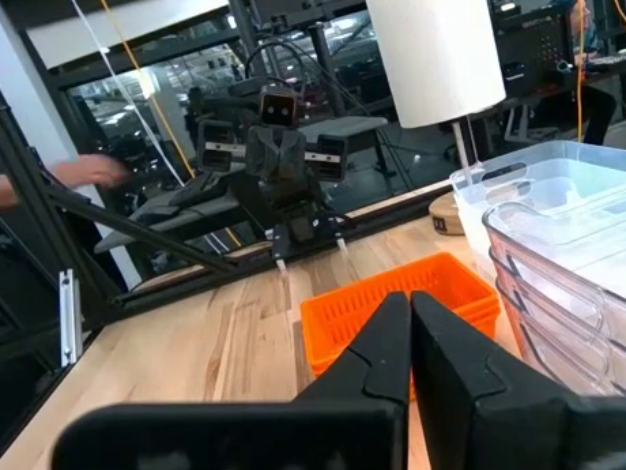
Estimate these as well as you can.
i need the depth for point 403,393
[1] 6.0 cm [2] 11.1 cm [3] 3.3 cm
[1]
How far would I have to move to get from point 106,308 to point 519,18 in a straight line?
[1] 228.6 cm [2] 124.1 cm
[1]
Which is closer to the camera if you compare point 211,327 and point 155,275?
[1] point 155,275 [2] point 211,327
[2]
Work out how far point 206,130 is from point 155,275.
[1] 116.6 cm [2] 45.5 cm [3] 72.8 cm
[2]
